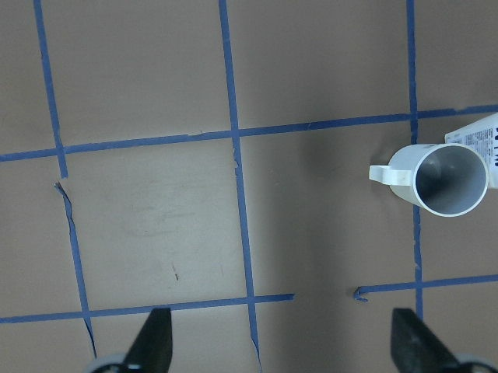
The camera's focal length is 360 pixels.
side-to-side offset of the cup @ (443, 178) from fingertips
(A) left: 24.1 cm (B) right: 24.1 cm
B
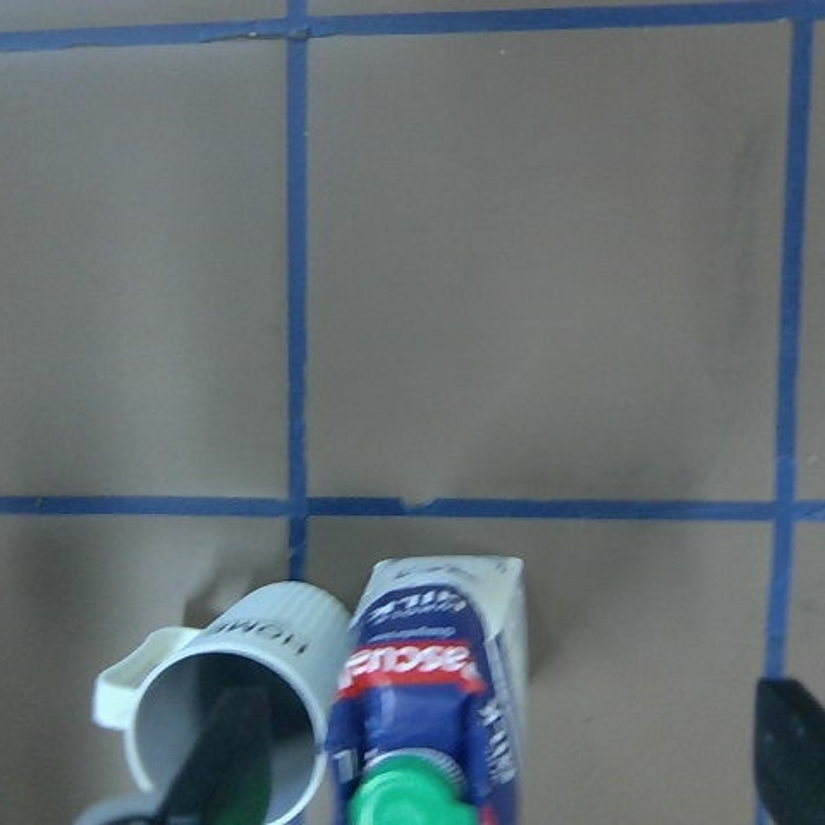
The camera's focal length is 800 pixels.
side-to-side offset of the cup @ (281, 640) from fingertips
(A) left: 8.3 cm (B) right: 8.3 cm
A
